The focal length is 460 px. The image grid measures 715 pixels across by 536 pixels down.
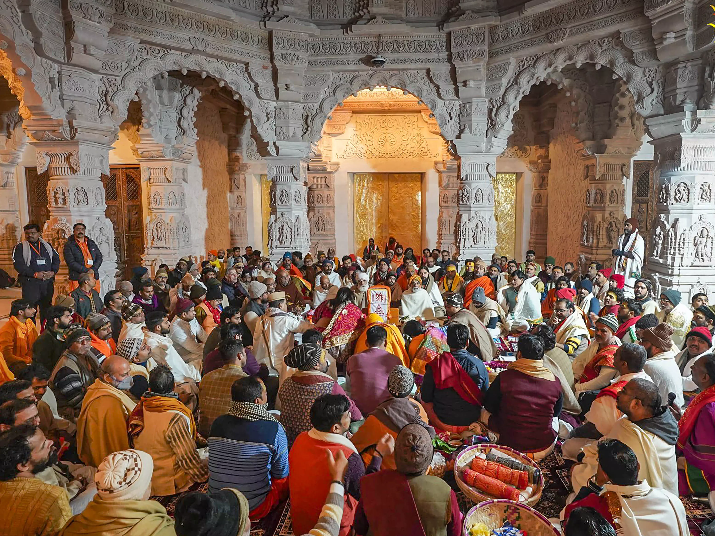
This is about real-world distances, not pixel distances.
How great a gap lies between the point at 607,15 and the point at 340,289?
5762 millimetres

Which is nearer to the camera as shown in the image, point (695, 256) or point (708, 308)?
point (708, 308)

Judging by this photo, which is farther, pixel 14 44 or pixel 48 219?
pixel 48 219

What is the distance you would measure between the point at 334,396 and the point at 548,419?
1.66 meters

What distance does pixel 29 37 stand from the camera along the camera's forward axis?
602 cm

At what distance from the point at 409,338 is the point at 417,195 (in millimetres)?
8662

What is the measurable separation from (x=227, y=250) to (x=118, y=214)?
3.16 meters

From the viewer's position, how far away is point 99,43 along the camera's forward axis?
6.71m

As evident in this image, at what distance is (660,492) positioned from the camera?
1.89 meters

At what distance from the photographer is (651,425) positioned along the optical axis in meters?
2.35

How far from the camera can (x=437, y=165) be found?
12202 millimetres

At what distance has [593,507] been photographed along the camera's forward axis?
1.95 metres

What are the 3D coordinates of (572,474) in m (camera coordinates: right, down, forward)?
(1.28, 1.22, 2.70)

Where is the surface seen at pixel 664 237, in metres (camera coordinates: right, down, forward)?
(4.36, -0.43, 6.27)

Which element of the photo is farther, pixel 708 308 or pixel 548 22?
pixel 548 22

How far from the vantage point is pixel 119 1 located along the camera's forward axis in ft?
23.1

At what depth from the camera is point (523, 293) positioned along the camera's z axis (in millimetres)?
6283

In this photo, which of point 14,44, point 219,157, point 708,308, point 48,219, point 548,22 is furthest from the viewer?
point 219,157

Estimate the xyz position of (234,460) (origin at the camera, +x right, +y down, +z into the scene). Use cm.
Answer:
(-65, 102, 254)

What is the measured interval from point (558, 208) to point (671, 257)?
17.4ft

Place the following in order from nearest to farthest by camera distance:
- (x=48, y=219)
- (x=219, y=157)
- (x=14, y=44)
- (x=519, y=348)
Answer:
(x=519, y=348) < (x=14, y=44) < (x=48, y=219) < (x=219, y=157)

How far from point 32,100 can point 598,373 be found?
7467 mm

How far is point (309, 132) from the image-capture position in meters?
8.75
